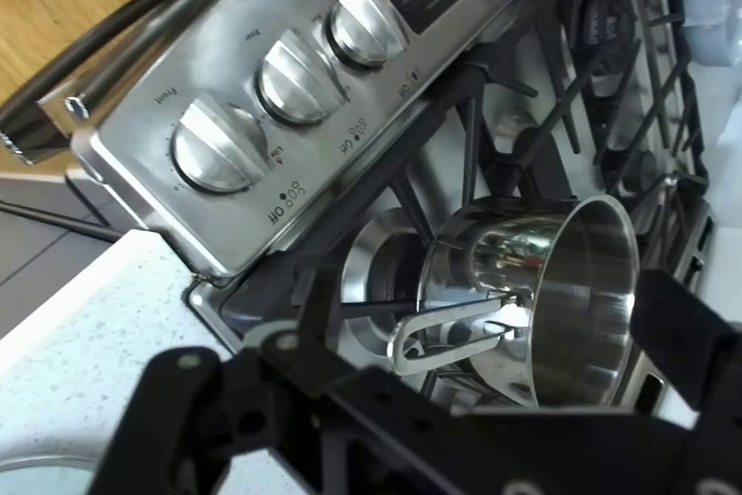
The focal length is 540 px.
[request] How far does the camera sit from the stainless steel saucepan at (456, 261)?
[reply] Its depth is about 0.370 m.
